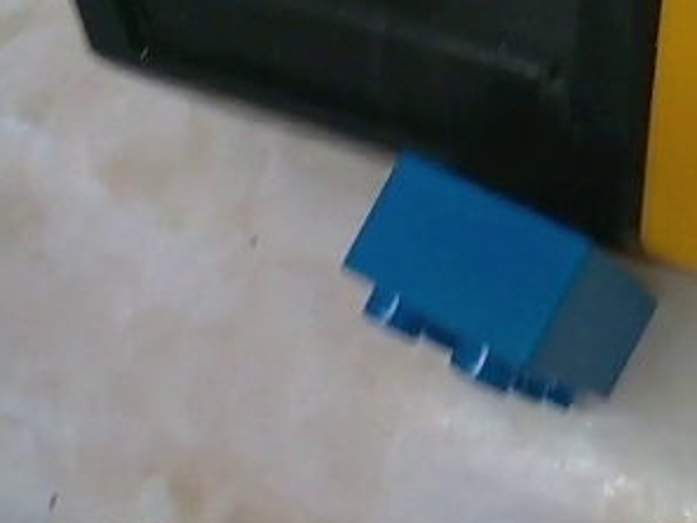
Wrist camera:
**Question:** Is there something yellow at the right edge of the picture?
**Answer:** Yes, there is

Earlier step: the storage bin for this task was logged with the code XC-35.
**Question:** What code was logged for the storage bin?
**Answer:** The storage bin was logged with the code XC-35.

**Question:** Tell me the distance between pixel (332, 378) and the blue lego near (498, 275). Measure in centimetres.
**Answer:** 7.0

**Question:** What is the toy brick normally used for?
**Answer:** Building things in play

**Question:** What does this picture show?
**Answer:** A blue toy brick lies on its side on a pale, mottled surface, next to a black object and a yellow one.

